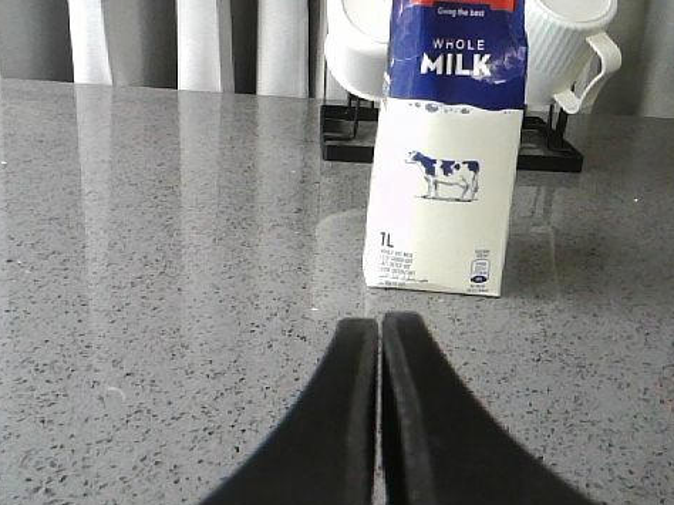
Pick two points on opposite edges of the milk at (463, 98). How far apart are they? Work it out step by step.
True size: about 6.9 cm
Edges: (384, 89), (524, 105)
Apparent size = sqrt((524 - 384)^2 + (105 - 89)^2) = 141 px
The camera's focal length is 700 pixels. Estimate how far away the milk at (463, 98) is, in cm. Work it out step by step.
Distance from the camera = focal length * true size / apparent size = 700 * 6.9 / 141 = 34.3 cm
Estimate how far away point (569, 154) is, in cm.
61.6
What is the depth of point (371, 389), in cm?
9.3
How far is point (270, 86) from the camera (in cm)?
75.9
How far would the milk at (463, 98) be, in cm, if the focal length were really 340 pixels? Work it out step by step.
Distance from the camera = focal length * true size / apparent size = 340 * 6.9 / 141 = 16.6 cm
